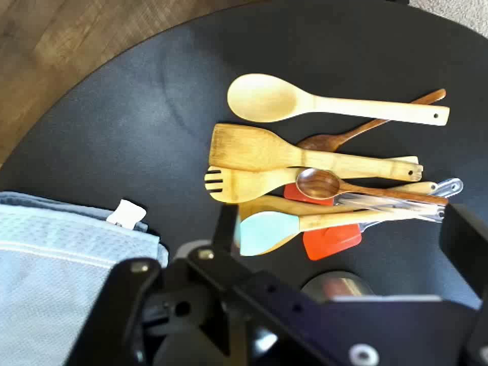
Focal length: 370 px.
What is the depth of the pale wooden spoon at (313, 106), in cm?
51.1
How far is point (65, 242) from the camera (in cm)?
48.1
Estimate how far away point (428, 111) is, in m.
0.524
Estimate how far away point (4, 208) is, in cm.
45.8
